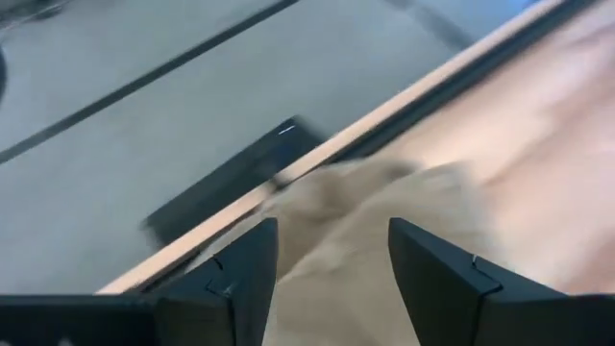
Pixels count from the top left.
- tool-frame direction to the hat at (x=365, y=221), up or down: Down
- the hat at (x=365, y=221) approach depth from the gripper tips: 3.6 inches
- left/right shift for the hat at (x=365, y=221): Right 1.1 inches
